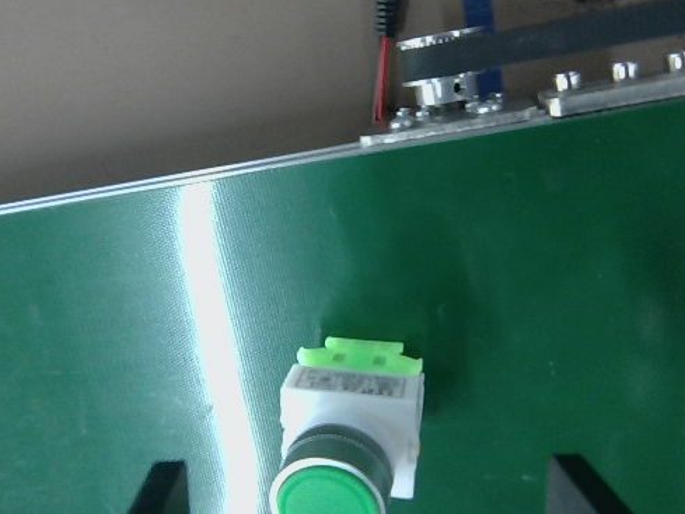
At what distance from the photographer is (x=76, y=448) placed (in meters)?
0.230

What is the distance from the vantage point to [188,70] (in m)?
0.257

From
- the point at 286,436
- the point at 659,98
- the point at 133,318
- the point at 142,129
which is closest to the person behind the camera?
the point at 659,98

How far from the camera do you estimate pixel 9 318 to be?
0.725ft

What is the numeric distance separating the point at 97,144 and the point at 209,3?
7.8 centimetres

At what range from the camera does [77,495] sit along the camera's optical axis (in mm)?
235

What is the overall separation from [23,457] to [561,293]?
19.5 centimetres

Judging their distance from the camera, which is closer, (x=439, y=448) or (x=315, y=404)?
(x=315, y=404)

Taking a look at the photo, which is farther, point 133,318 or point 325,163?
point 133,318

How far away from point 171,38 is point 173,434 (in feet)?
0.499

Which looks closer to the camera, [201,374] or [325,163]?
[325,163]

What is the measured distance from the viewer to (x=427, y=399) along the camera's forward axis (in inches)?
7.99

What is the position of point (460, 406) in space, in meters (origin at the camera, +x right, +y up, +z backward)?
(0.036, -0.046, -0.202)

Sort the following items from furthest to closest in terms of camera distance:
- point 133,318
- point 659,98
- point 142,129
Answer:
1. point 142,129
2. point 133,318
3. point 659,98

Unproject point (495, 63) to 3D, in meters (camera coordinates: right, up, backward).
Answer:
(0.046, 0.058, -0.194)

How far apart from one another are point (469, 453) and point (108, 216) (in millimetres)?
136

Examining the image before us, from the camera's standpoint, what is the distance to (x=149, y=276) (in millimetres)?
208

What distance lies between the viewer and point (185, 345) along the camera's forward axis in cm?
21.2

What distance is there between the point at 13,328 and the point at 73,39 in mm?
121

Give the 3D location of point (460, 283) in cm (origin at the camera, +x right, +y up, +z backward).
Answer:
(3.4, -0.8, -19.2)

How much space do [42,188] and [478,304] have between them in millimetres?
200

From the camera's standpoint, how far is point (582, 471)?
0.140 m

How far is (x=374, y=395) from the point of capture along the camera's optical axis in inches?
7.11
